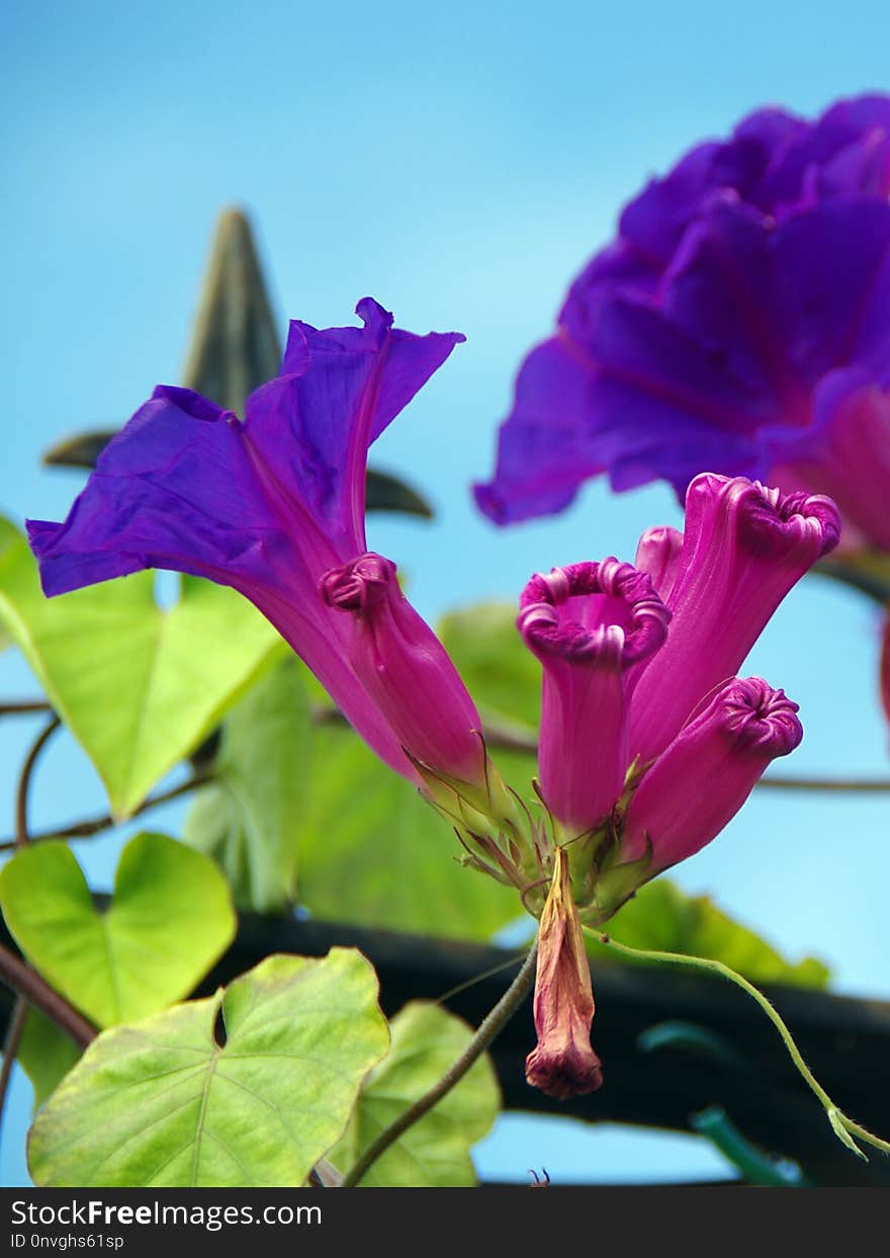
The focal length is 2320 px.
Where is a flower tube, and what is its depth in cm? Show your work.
Pixel: (720, 591)
Endpoints: (632, 755), (779, 491)
Span in pixels = √((779 - 632)² + (755 - 491)²) = 302 px
Real span ≈ 4.4 cm
Depth = focal length · real span / span in pixels = 2320 · 4.4 / 302 = 33.8 cm
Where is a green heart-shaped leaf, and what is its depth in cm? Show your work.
Pixel: (216, 1087)
Endpoints: (30, 1168), (379, 1014)
Span in pixels = √((379 - 30)² + (1168 - 1014)²) = 381 px
Real span ≈ 5.8 cm
Depth = focal length · real span / span in pixels = 2320 · 5.8 / 381 = 35.3 cm
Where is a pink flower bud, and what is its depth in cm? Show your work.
Pixel: (588, 677)
Endpoints: (577, 828), (598, 564)
Span in pixels = √((598 - 577)² + (828 - 564)²) = 265 px
Real span ≈ 3.7 cm
Depth = focal length · real span / span in pixels = 2320 · 3.7 / 265 = 32.4 cm
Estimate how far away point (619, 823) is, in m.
0.33
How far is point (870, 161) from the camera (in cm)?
48.8
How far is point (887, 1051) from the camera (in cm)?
49.0
